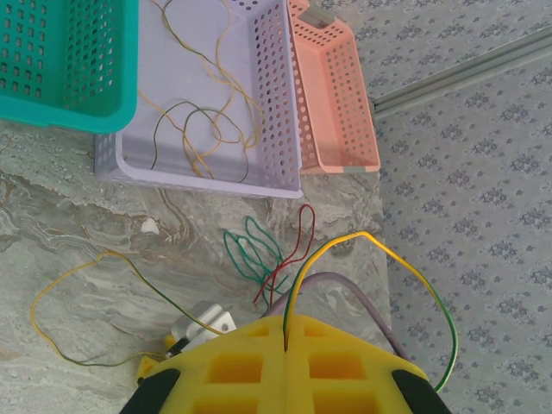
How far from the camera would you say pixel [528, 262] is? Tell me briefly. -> Pixel [528, 262] lies at roughly 26 inches from the camera.
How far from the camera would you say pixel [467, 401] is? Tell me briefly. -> Pixel [467, 401] lies at roughly 27 inches from the camera.
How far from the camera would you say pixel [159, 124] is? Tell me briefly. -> Pixel [159, 124] lies at roughly 16 inches from the camera.
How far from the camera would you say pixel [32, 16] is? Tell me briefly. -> Pixel [32, 16] lies at roughly 13 inches from the camera.
